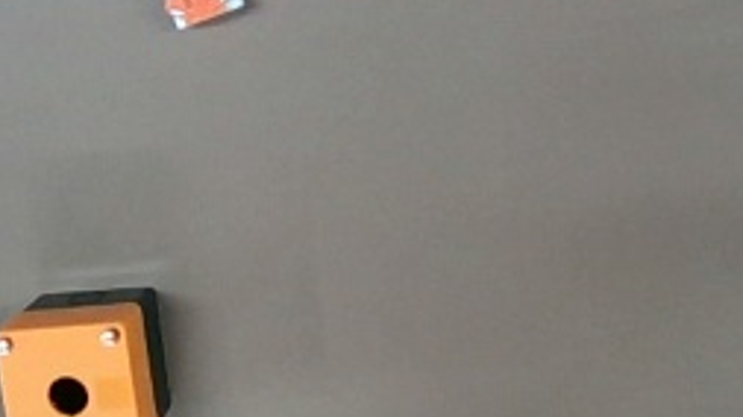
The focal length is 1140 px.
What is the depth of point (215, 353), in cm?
65.9
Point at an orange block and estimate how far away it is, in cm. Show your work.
Pixel: (80, 359)
Endpoints: (0, 389), (163, 368)
Size in the image = √((163 - 0)² + (389 - 368)²) = 164 px
Real size ≈ 8.6 cm
Distance from the camera = focal length × real size / size in the image = 1140 × 8.6 / 164 = 59.8 cm
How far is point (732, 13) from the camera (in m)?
0.622
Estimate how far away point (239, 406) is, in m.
0.664
